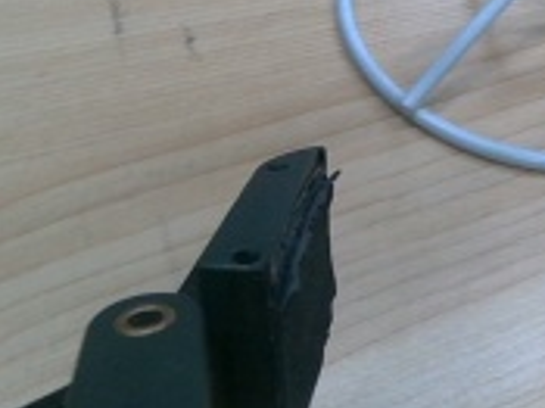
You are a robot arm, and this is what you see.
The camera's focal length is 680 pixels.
<question>How far into the scene is point column 337, row 70, counting from the camera, in mm? Use a full sentence.</question>
<answer>Point column 337, row 70 appears at a camera distance of 216 mm.</answer>
<question>Need to know the nearer one: point column 443, row 200 or point column 191, row 316. Use a full sentence.</question>
<answer>Comparing point column 443, row 200 with point column 191, row 316, the nearer to the camera is point column 191, row 316.</answer>
<question>What distance is point column 459, row 369 from the camera at, in mm? Use a full sentence.</question>
<answer>From the viewpoint of this photo, point column 459, row 369 is 163 mm away.</answer>
<question>What's the range from the camera to point column 238, row 275, in mm? Use a full sentence.</question>
<answer>The estimated depth of point column 238, row 275 from the camera is 75 mm.</answer>
<question>depth of point column 147, row 147
I need it in mm. Use a full sentence.</question>
<answer>Measured from the camera, point column 147, row 147 is 204 mm away.</answer>
<question>In this picture, how far from the camera is point column 4, row 334, in mm? Use a full sentence.</question>
<answer>In camera coordinates, point column 4, row 334 has a depth of 177 mm.</answer>
